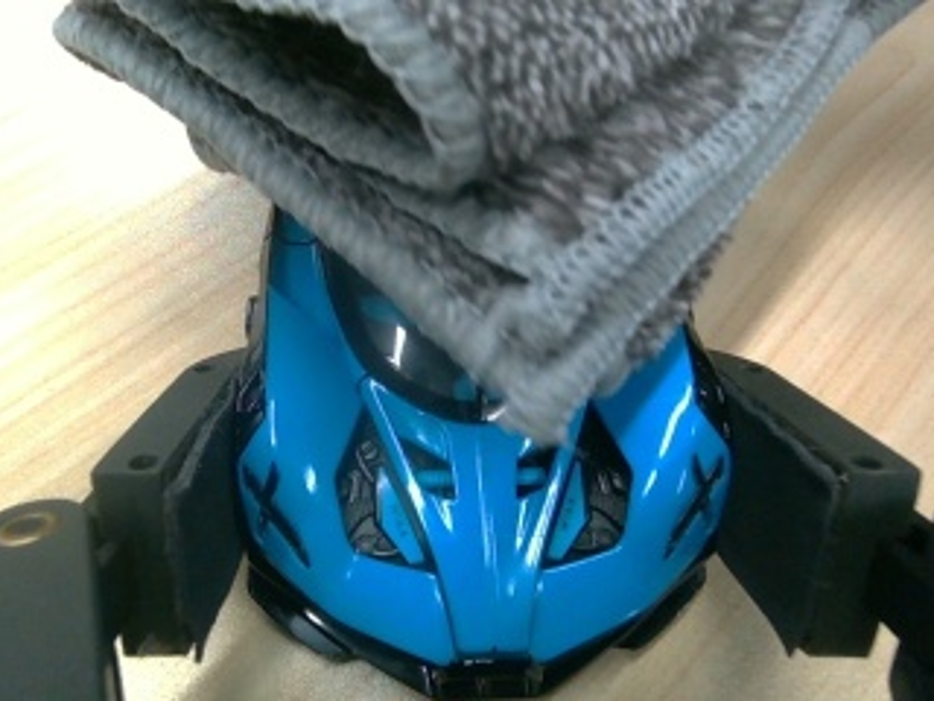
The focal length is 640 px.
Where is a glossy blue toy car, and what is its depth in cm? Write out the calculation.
Location: (471, 553)
Edge pixels: (239, 419), (707, 553)
Span in pixels = √((707 - 239)² + (553 - 419)²) = 487 px
Physical span ≈ 5.6 cm
Distance = focal length · physical span / span in pixels = 640 · 5.6 / 487 = 7.4 cm
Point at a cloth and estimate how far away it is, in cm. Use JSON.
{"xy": [523, 150], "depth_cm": 5.9}
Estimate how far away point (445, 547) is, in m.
0.074
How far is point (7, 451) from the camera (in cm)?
10.7
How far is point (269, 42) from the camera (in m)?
0.068
